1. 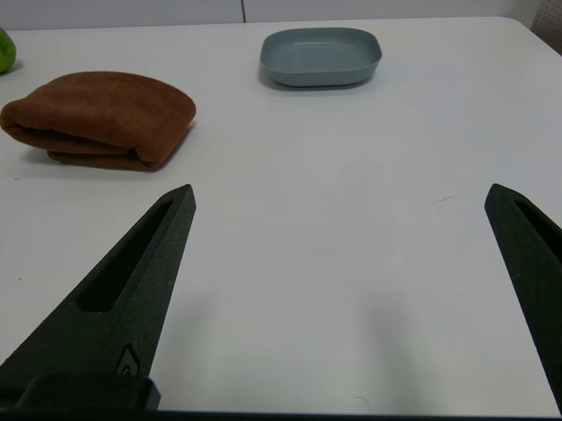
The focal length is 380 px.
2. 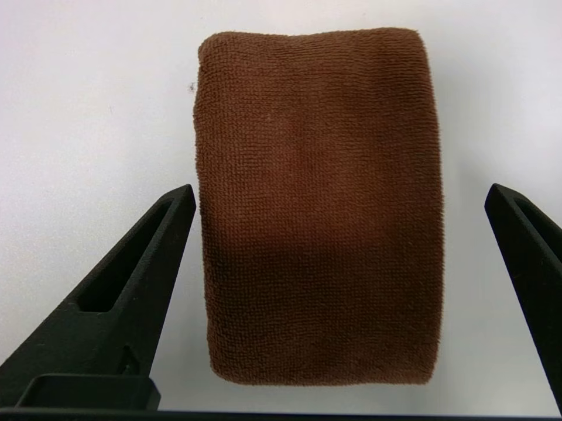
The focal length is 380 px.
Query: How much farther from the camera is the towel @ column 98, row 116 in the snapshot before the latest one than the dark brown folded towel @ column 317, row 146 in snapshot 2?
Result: 160 millimeters.
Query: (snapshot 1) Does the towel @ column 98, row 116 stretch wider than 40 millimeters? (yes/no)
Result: Yes.
